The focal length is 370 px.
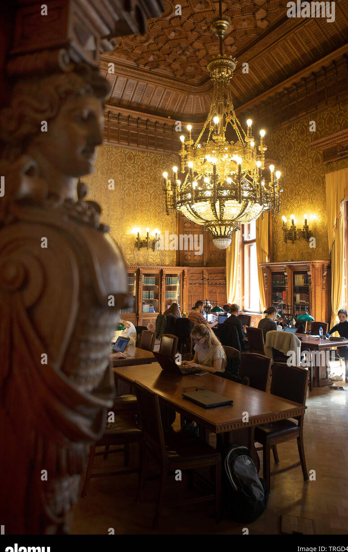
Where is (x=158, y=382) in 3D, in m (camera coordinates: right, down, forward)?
(-0.15, 1.05, 3.72)

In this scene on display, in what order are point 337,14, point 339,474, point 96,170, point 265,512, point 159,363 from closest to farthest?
point 265,512, point 339,474, point 159,363, point 337,14, point 96,170

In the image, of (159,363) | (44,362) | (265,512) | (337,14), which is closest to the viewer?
(44,362)

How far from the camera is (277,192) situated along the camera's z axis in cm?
542

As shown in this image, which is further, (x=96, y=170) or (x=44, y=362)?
(x=96, y=170)

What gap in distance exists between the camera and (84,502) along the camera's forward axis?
305cm

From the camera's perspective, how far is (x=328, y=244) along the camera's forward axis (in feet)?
28.1

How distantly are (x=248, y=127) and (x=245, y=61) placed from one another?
5.37 metres

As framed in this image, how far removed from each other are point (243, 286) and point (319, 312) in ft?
11.5

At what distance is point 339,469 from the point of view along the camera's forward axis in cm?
359

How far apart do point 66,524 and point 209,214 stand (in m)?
4.62

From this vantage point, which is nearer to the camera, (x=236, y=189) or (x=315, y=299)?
(x=236, y=189)

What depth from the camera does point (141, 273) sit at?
36.1ft

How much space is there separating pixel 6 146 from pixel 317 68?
9898 mm

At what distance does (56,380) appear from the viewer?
67cm

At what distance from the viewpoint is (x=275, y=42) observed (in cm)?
855

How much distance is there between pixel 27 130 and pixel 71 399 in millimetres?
512

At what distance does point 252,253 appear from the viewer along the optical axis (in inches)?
457

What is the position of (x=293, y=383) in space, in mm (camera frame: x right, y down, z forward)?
(1151, 1027, 3590)

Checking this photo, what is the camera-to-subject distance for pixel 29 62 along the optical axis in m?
0.72

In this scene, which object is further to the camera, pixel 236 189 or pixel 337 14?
pixel 337 14

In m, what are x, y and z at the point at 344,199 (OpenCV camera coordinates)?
(3.76, -1.70, 8.10)

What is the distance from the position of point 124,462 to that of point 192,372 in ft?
3.64
